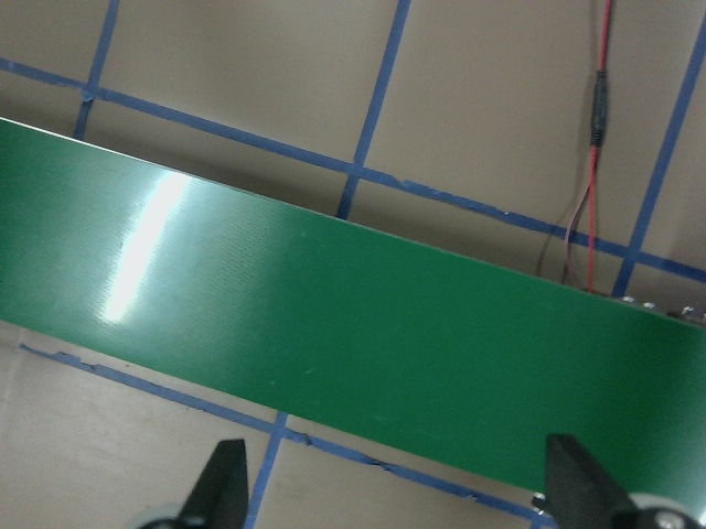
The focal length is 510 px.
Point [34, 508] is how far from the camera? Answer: 48.2 cm
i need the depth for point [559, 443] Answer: 13.8 cm
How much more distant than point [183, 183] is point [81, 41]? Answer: 7.1 cm
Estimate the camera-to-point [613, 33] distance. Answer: 40.7 cm
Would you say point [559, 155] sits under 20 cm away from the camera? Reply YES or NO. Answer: NO
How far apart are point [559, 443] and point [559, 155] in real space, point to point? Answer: 33.1 cm
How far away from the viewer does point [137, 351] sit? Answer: 38.6 cm
